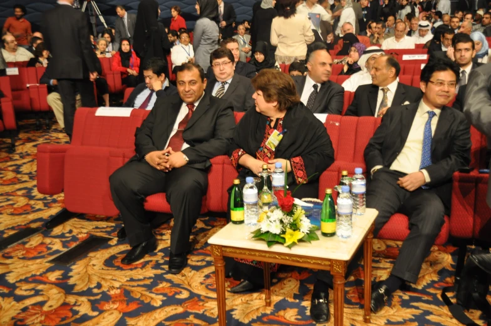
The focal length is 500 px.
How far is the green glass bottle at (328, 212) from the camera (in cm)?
209.8
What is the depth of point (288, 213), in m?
2.062
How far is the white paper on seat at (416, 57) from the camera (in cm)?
668.4
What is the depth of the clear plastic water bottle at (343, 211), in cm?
214.3
